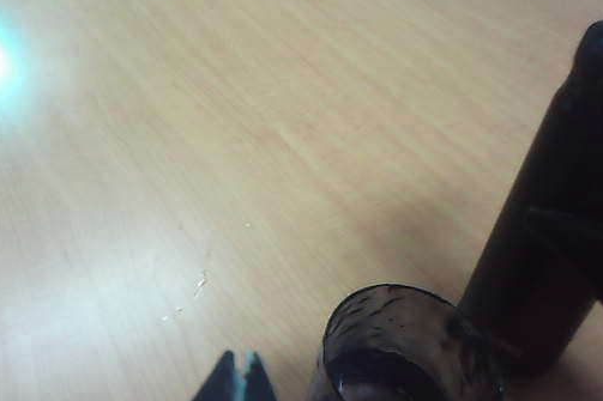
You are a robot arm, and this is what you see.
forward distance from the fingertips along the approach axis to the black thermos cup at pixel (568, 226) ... 0.130 m.
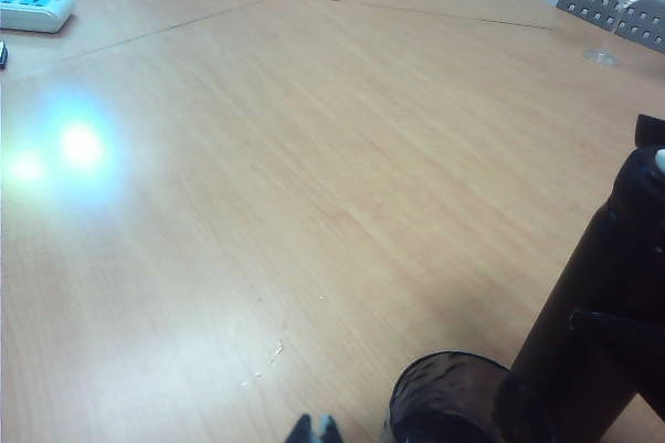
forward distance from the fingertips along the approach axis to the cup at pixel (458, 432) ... 0.134 m.
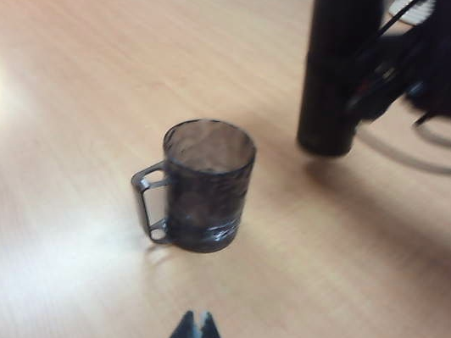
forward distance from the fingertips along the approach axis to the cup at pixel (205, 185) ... 0.186 m.
